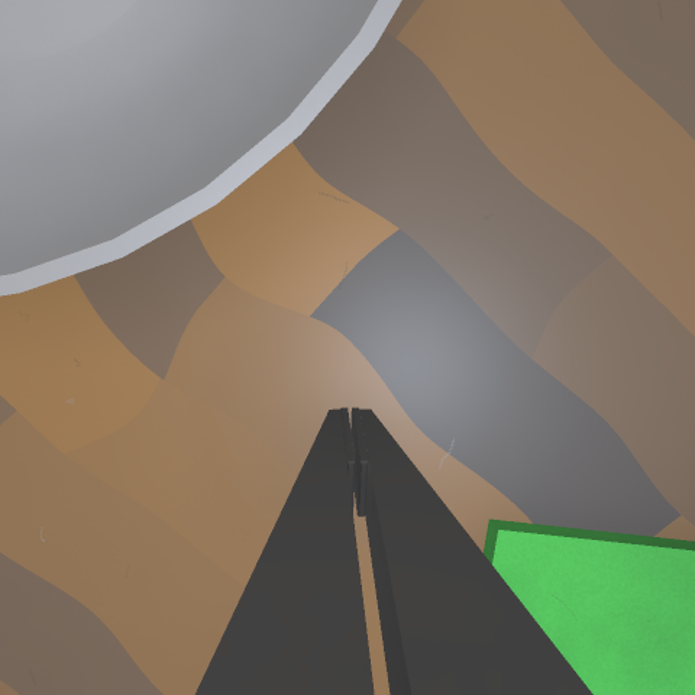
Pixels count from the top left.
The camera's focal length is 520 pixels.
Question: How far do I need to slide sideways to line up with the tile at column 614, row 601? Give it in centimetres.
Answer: 6.9 right

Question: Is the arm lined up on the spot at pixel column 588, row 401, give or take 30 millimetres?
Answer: nope

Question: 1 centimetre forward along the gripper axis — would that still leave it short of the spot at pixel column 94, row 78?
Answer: yep

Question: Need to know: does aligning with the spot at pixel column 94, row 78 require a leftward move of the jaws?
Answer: yep

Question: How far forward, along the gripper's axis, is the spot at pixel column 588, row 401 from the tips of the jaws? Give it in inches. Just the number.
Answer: 0.3

